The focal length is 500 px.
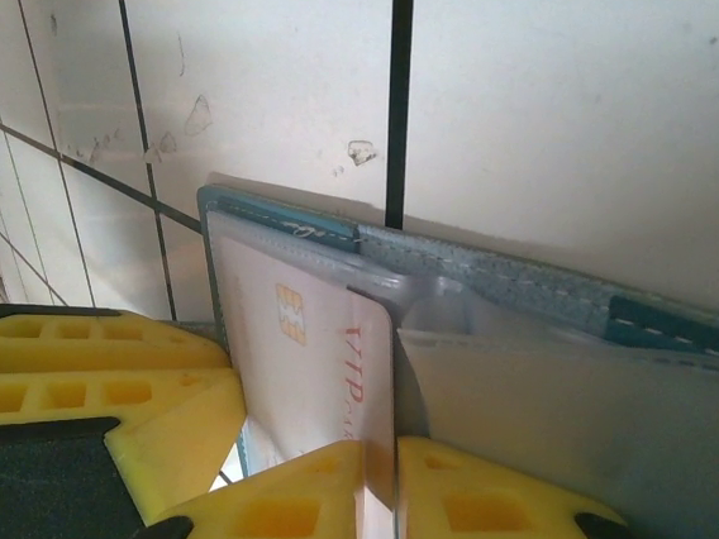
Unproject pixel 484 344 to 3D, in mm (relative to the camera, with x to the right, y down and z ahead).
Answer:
(18, 11, 71)

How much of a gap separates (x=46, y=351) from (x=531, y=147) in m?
0.119

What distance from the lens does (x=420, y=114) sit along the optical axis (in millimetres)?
74

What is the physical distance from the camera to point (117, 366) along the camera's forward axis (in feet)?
0.420

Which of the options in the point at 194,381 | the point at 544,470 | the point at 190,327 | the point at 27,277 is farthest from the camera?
the point at 27,277

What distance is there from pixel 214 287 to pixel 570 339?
0.101 meters

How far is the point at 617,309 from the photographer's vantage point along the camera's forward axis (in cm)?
5.9

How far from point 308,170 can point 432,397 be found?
4.8 cm

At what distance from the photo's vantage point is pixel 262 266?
10.5 centimetres

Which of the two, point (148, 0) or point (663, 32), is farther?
point (148, 0)

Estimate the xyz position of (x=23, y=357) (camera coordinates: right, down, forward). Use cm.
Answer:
(-8.0, 2.1, 11.9)

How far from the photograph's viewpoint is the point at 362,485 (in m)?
0.088

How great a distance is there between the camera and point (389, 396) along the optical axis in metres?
0.084

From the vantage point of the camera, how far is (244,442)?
5.65 inches

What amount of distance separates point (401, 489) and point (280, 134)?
6.9cm

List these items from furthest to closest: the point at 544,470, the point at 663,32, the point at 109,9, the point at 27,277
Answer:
the point at 27,277
the point at 109,9
the point at 544,470
the point at 663,32

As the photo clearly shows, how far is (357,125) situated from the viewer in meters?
0.084

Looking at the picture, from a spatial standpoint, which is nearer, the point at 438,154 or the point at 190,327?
the point at 438,154

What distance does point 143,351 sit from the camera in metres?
0.130

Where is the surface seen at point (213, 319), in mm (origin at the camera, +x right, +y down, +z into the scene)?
(-44, 15, 150)

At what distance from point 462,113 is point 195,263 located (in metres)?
0.103

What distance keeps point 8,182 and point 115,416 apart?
0.300 m

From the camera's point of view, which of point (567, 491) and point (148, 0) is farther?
point (148, 0)
